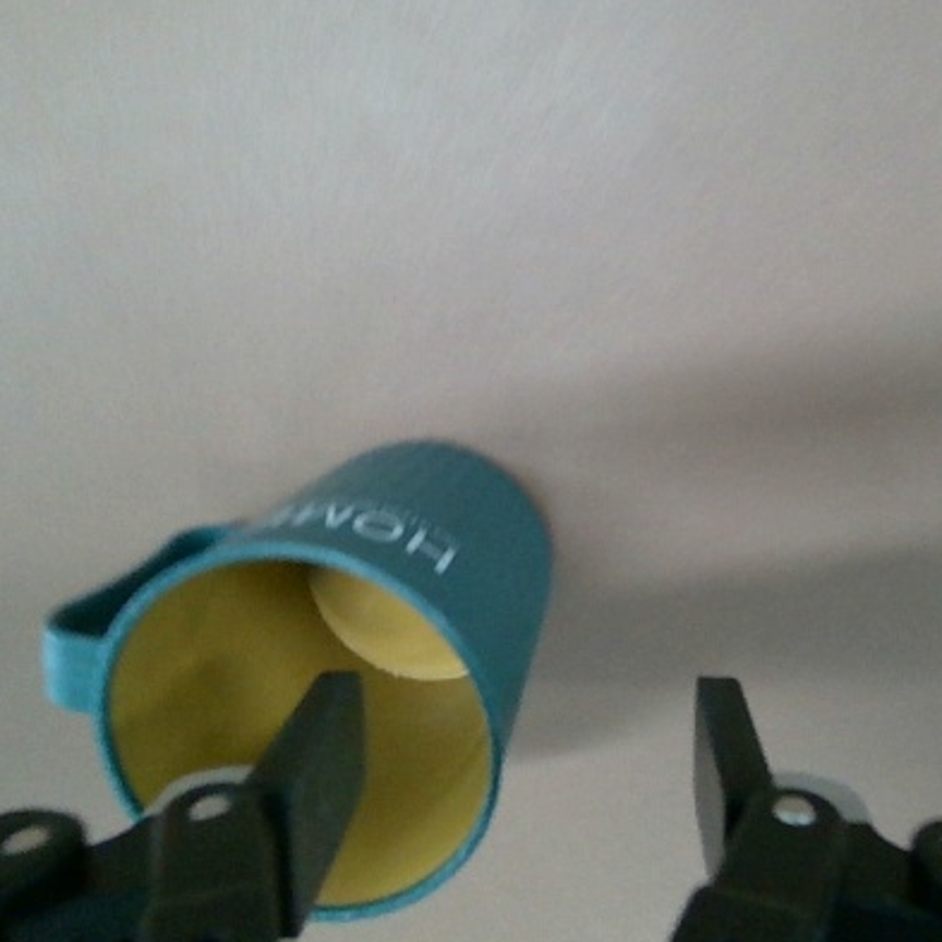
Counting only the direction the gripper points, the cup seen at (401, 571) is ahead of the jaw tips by 2.4cm.
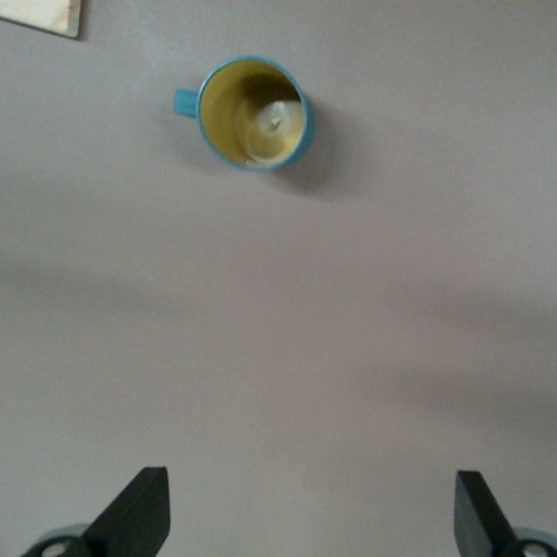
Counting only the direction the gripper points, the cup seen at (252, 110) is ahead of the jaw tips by 31.3cm.
